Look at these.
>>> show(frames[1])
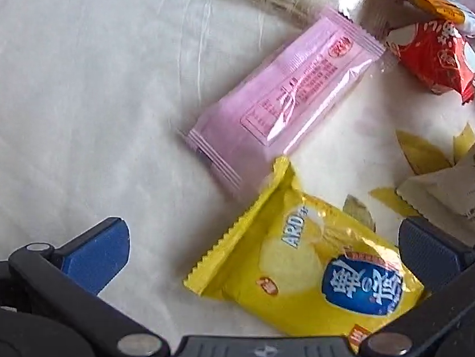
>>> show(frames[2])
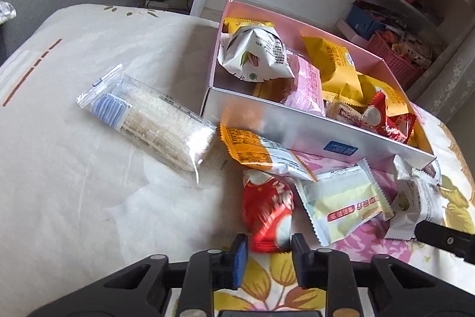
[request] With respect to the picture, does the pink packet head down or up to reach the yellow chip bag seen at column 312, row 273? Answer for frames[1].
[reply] down
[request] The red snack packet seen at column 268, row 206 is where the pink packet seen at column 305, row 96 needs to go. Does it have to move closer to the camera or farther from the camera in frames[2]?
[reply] closer
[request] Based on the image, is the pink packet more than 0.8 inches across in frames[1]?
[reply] yes
